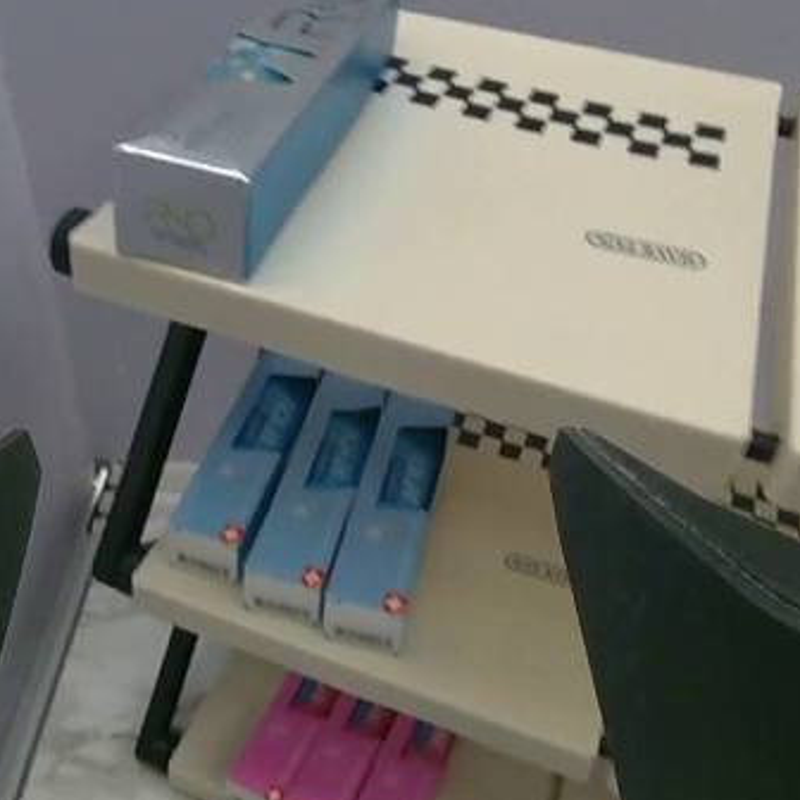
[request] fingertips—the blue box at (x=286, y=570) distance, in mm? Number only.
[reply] 292
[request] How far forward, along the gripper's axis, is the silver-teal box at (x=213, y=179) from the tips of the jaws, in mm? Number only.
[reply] 139
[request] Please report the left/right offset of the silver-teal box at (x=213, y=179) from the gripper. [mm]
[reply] left by 29
